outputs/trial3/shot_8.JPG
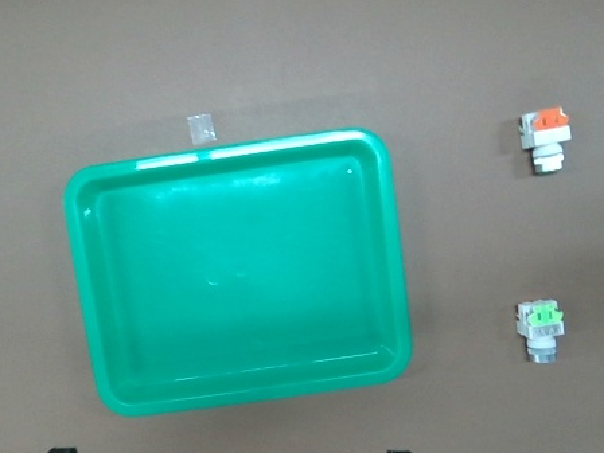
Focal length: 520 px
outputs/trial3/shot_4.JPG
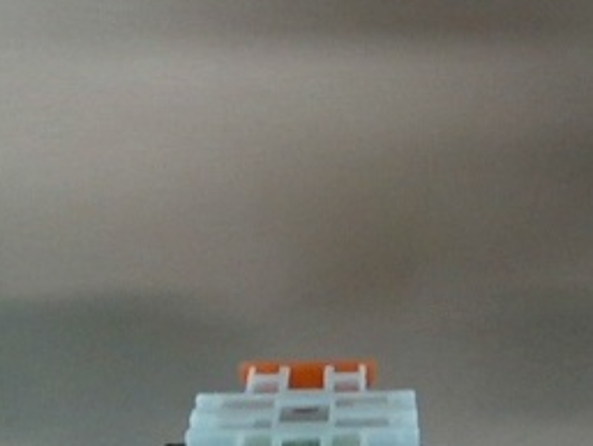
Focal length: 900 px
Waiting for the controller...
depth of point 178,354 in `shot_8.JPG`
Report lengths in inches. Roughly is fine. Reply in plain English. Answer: 22 inches.
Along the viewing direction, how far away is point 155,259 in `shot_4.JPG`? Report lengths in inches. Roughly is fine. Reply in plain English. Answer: The camera is 8 inches from point 155,259 in `shot_4.JPG`.
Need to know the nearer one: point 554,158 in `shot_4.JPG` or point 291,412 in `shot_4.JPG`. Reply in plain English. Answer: Point 291,412 in `shot_4.JPG` is closer to the camera.
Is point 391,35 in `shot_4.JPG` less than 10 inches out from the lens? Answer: Yes.
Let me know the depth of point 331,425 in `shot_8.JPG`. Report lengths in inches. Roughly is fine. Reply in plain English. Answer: That's 23 inches.
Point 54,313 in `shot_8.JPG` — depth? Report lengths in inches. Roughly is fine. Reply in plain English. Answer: Its depth is about 22 inches.
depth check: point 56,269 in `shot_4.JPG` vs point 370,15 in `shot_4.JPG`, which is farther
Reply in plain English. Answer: The more distant is point 56,269 in `shot_4.JPG`.
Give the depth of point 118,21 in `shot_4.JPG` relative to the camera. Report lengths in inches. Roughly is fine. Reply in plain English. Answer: Looks like 7 inches.
